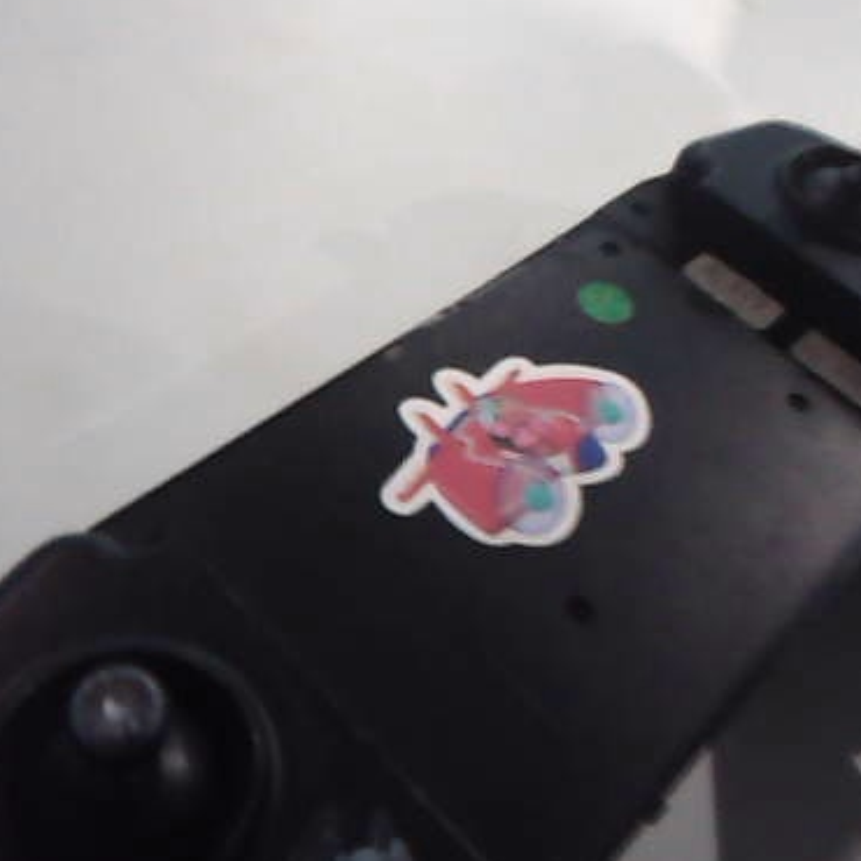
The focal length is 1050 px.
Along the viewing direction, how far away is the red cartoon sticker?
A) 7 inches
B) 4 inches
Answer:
A)
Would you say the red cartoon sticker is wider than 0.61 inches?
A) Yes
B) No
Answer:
A)
